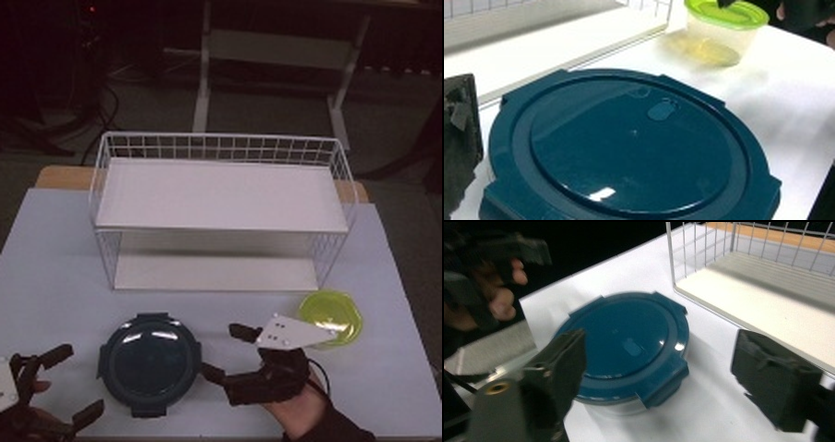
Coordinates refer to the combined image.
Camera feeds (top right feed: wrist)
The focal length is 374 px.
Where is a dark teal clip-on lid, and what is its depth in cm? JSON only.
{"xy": [631, 162], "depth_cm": 18.2}
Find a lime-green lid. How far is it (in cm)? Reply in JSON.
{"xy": [745, 14], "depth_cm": 45.6}
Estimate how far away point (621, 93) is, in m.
0.23
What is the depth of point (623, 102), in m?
0.23
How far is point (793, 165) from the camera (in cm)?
31.1
